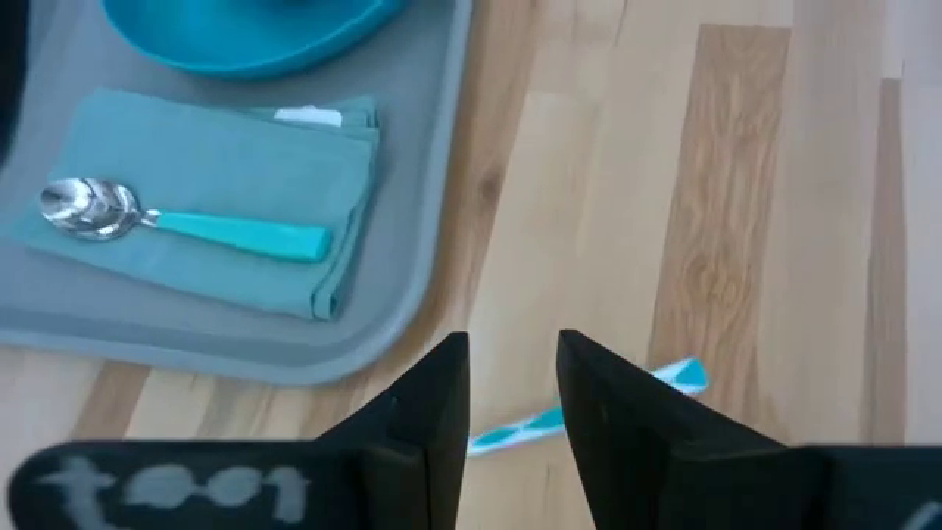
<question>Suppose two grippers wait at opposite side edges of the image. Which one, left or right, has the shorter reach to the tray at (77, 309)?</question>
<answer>left</answer>
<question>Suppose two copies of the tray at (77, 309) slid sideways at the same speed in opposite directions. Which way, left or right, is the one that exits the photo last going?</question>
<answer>right</answer>
